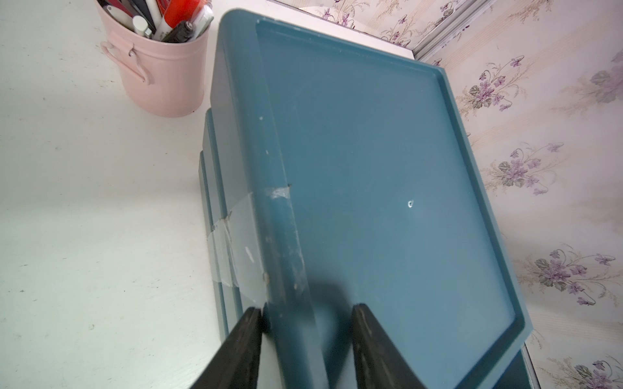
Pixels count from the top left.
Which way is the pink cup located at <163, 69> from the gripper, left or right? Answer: left
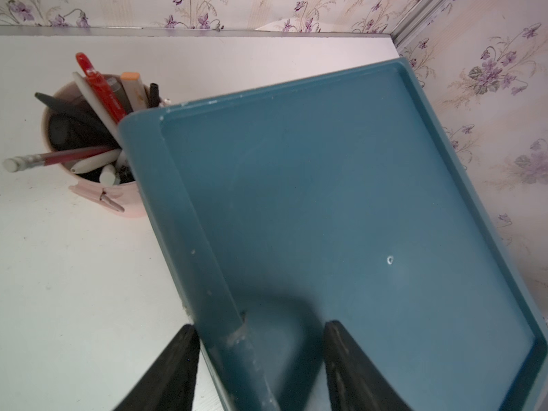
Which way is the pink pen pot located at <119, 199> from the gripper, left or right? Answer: left
